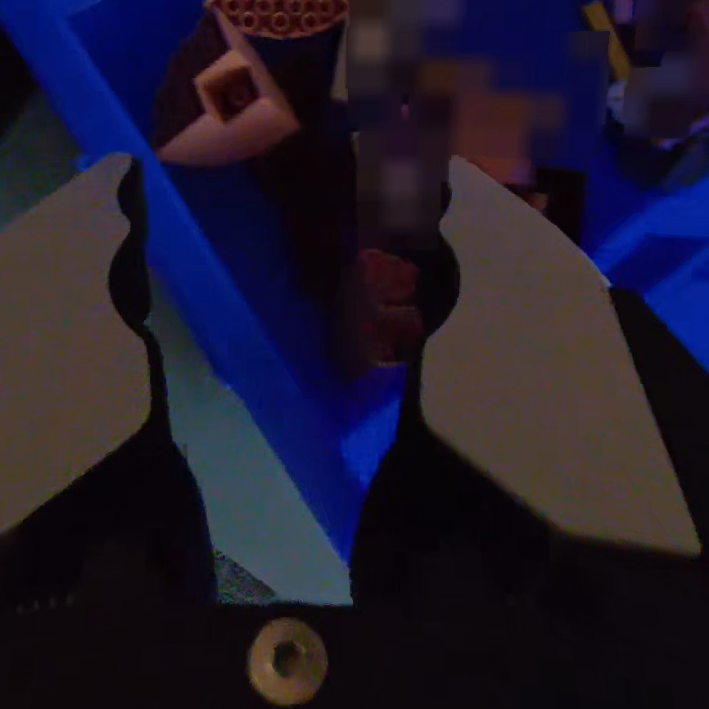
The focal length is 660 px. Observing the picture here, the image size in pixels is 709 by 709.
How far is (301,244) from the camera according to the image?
232 mm

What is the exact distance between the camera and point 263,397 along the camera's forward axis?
0.20 metres

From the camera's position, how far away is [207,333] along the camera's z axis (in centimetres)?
18.8

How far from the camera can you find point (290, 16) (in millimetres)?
217

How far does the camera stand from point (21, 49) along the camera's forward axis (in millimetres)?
160

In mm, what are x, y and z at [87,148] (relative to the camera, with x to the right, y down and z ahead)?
(-75, -58, 170)

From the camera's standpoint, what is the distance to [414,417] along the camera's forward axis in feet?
0.25

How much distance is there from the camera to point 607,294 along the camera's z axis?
0.09m

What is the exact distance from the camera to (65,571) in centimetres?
7.1

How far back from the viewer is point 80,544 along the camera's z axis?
0.230 feet

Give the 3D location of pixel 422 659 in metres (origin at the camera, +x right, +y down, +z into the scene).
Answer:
(0.004, 0.022, 0.057)

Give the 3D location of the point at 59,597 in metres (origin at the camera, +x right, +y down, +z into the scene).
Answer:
(-0.031, 0.024, 0.072)
